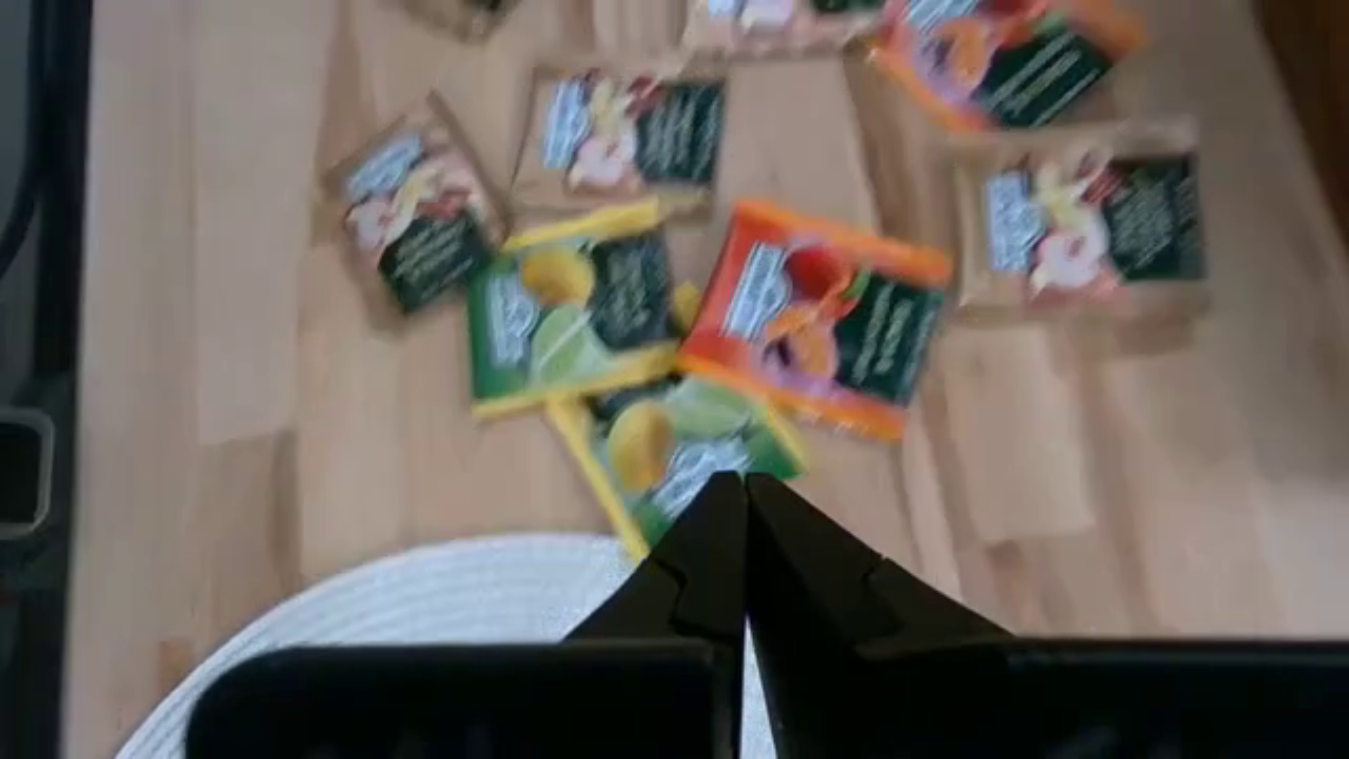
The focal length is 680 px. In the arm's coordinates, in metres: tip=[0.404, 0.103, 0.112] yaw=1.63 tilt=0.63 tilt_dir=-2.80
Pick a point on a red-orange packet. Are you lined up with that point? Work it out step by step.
Red-orange packet: at (812, 334)
Spot straight below the gripper: (792, 522)
Gap right in the picture ~ 0.010 m
Gap up in the picture ~ 0.061 m
Picture right, in the arm's axes = (cos(yaw), sin(yaw)) = (cos(1.63), sin(1.63)) = (-0.059, 0.998)
Picture up, in the arm's axes = (-sin(yaw), cos(yaw)) = (-0.998, -0.059)
Move = gap right * picture right + gap up * picture up = 0.010 * (-0.059, 0.998) + 0.061 * (-0.998, -0.059) = (-0.061, 0.006) m
Target = tip + move = (0.404, 0.103) + (-0.061, 0.006) = (0.343, 0.109) m
Length of the move = sqrt((-0.061)**2 + 0.006**2) = 0.061 m
Lined up (within 0.02 m)? 0.061 >= 0.02, so no
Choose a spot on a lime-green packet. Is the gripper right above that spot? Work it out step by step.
Lime-green packet: at (574, 336)
Spot straight below the gripper: (792, 522)
Gap right in the picture ~ -0.071 m
Gap up in the picture ~ 0.062 m
Picture right, in the arm's axes = (cos(yaw), sin(yaw)) = (cos(1.63), sin(1.63)) = (-0.059, 0.998)
Picture up, in the arm's axes = (-sin(yaw), cos(yaw)) = (-0.998, -0.059)
Move = gap right * picture right + gap up * picture up = -0.071 * (-0.059, 0.998) + 0.062 * (-0.998, -0.059) = (-0.058, -0.075) m
Target = tip + move = (0.404, 0.103) + (-0.058, -0.075) = (0.346, 0.028) m
Length of the move = sqrt((-0.058)**2 + (-0.075)**2) = 0.095 m
Lined up (within 0.02 m)? 0.095 >= 0.02, so no
